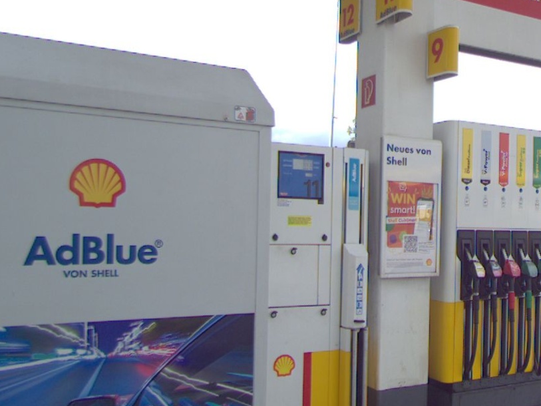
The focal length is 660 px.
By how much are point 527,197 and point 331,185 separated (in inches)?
61.4

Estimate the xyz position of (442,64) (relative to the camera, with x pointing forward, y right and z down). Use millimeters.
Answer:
(4051, 1082, -845)

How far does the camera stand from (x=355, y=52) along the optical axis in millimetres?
4403

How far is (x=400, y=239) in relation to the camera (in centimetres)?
414

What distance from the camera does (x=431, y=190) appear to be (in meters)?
4.25

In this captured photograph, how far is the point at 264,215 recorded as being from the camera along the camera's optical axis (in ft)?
12.7

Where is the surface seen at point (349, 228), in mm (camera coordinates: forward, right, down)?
(4062, 491, 152)

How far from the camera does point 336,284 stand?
13.1ft

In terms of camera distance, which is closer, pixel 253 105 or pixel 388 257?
pixel 253 105

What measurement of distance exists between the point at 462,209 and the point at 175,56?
2.06 m

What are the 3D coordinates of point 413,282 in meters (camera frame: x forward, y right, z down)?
(4.25, 0.94, 0.51)

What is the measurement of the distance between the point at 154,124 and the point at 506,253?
2.49 m

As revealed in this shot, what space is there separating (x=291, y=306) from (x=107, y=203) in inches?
46.4

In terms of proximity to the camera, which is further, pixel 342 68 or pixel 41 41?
pixel 342 68

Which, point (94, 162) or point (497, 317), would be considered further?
point (497, 317)

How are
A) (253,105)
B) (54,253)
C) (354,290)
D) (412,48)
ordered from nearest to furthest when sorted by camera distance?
(54,253) < (253,105) < (354,290) < (412,48)

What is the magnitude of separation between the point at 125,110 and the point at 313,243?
1272 millimetres

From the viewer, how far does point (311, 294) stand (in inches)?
156

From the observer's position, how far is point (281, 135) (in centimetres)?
379

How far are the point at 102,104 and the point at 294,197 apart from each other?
1143mm

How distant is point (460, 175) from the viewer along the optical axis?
4256 mm

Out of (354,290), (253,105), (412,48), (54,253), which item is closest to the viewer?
(54,253)

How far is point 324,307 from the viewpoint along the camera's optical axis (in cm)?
399
